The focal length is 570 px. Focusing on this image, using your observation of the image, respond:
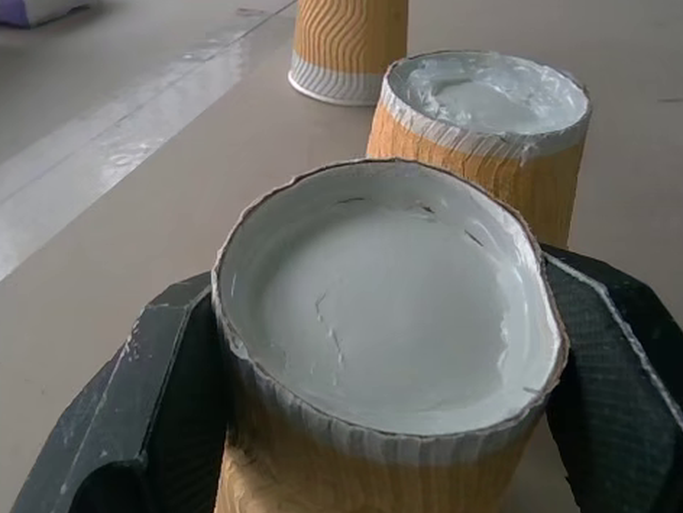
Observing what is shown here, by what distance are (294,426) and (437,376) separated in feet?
0.07

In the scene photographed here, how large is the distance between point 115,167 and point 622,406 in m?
0.23

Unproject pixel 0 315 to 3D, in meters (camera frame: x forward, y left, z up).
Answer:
(0.178, 0.108, -0.019)

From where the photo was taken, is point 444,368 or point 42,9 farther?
point 42,9

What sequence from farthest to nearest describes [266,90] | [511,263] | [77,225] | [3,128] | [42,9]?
[42,9], [266,90], [3,128], [77,225], [511,263]

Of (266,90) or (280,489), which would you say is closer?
(280,489)

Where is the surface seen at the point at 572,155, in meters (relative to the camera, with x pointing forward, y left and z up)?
(0.137, -0.055, 0.024)

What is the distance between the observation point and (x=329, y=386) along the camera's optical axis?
0.08 meters

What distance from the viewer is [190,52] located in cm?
36.1

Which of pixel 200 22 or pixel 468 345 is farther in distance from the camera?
pixel 200 22

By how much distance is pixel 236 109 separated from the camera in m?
0.30

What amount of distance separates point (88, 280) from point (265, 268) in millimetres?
126

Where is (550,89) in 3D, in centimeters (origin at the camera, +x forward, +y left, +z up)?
(15.0, -5.5, 4.4)

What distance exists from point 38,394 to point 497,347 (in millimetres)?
131

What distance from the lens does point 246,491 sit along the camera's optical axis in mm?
89

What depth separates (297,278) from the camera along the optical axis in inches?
3.65

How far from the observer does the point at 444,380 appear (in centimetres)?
8.0

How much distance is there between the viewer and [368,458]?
7.2cm

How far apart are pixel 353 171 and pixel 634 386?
56 millimetres

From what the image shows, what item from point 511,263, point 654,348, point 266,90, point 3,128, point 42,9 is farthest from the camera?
point 42,9

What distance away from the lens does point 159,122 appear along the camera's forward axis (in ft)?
0.94

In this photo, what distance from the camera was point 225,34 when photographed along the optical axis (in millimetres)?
390

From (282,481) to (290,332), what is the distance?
0.83 inches
